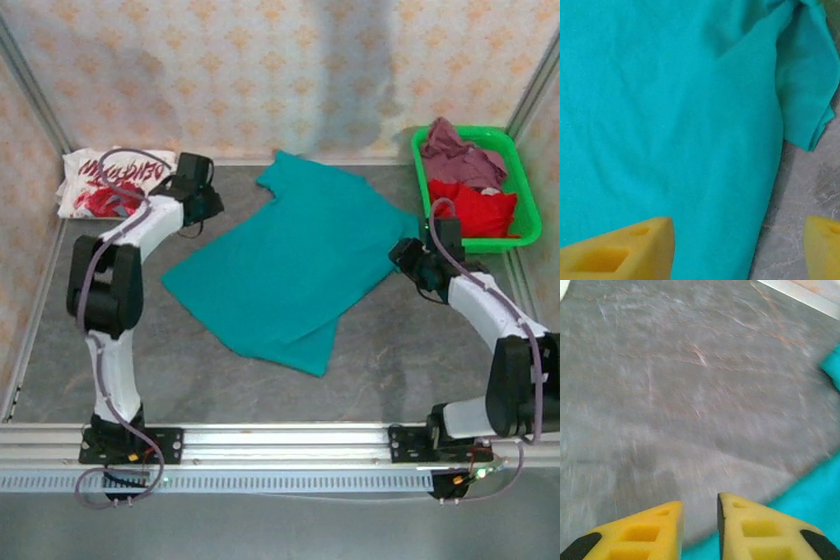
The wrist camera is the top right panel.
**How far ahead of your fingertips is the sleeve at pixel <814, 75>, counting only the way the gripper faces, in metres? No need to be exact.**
approximately 0.10 m

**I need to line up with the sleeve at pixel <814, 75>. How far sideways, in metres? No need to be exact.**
0.05 m to the right

